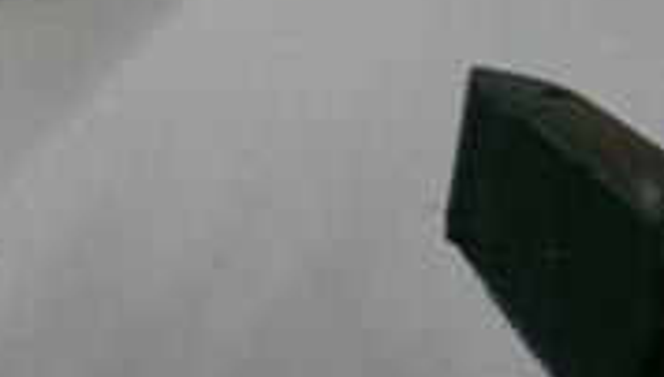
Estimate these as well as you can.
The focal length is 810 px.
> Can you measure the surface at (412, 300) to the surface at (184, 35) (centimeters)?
about 9.7 centimeters
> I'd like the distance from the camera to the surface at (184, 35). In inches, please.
about 8.7 inches
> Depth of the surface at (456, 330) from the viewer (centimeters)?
about 17.5 centimeters
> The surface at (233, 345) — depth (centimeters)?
about 17.4 centimeters
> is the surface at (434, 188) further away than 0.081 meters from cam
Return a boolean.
true
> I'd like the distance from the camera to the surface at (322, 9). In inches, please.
about 8.8 inches
